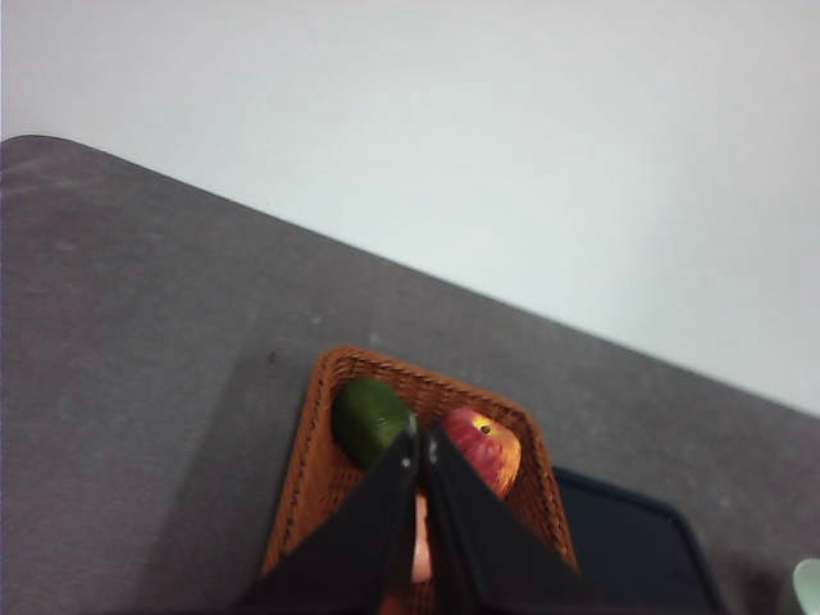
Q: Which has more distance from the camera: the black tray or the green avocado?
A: The black tray is further.
